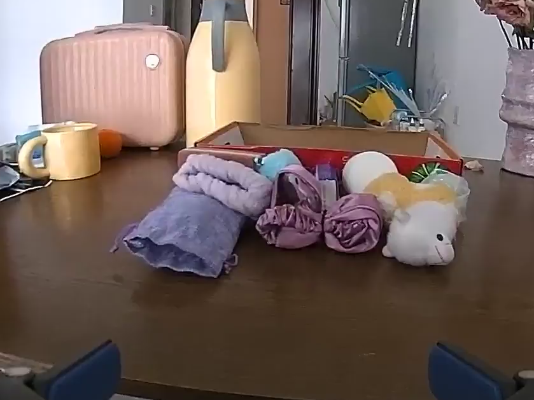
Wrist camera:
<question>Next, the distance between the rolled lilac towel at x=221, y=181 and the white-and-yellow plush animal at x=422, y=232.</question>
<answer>Roughly 19.8 centimeters.</answer>
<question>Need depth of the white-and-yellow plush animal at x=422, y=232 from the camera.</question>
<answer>Roughly 39.8 centimeters.</answer>
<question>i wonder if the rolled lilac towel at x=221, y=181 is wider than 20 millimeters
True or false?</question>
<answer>True.</answer>
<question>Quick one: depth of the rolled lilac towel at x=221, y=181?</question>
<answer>Roughly 46.3 centimeters.</answer>
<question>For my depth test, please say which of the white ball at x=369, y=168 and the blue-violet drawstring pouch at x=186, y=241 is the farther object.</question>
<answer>The white ball.</answer>
